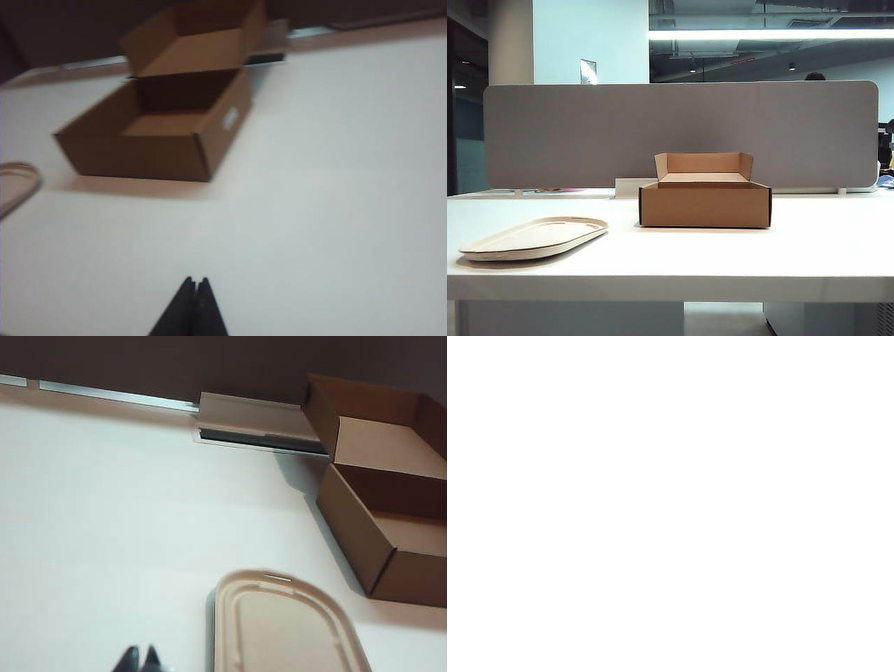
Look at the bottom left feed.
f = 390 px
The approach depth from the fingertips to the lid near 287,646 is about 16.9cm.
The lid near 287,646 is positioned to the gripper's right.
